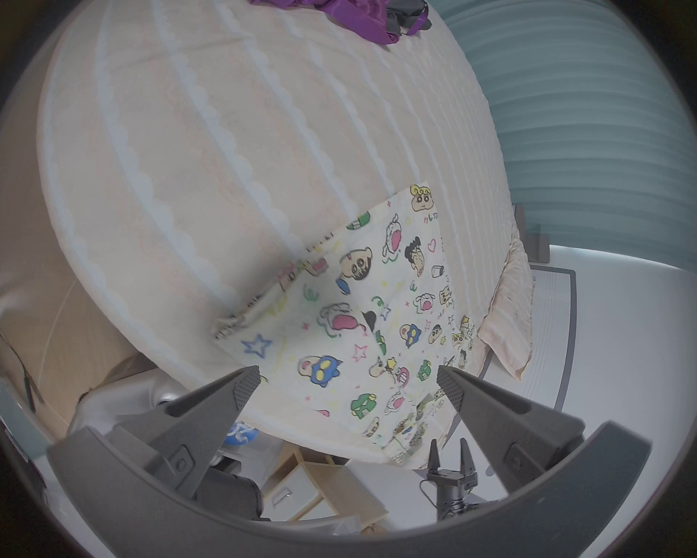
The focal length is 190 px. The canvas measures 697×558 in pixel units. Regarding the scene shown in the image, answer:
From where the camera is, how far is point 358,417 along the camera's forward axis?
249 millimetres

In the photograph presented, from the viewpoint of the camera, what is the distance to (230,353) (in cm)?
13.1

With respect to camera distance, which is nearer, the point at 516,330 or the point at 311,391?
the point at 311,391

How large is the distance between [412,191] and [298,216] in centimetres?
18.1

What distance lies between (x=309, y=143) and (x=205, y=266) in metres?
0.15

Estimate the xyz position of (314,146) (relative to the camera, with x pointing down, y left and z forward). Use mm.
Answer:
(-137, 34, 169)

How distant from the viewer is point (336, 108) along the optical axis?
0.17m

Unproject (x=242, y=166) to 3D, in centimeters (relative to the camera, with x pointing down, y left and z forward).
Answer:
(-9.7, 9.0, 13.5)

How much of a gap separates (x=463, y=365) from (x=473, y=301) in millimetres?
191

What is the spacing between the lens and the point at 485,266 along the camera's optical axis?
54.6 cm

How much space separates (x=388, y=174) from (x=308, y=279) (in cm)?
18.0

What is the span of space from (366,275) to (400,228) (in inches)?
3.52

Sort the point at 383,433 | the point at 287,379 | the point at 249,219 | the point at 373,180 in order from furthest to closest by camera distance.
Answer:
the point at 383,433 → the point at 373,180 → the point at 287,379 → the point at 249,219

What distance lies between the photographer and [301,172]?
16.6cm

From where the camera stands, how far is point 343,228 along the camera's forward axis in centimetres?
19.8

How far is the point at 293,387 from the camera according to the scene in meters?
0.18

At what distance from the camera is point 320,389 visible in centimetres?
20.0

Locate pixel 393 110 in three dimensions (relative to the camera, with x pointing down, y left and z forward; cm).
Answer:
(-25.8, -7.1, 22.4)

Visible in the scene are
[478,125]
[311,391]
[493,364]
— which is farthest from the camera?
[493,364]

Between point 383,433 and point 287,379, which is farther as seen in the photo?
point 383,433

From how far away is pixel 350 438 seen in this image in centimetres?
25.9

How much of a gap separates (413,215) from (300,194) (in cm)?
17.7

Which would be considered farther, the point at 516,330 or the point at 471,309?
the point at 516,330
